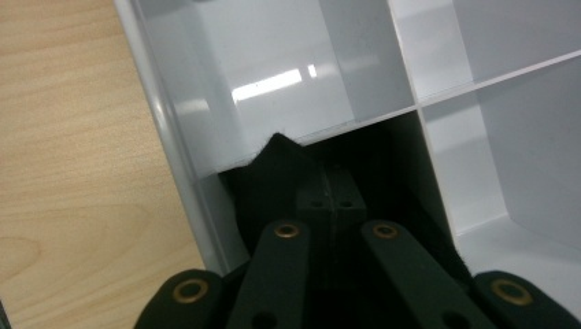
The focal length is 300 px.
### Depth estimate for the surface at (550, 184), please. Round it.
12 cm

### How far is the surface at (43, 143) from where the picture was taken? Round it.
13 cm

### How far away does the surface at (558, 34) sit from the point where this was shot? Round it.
10 cm

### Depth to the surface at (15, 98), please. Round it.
12 cm

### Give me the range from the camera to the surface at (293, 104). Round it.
13 cm

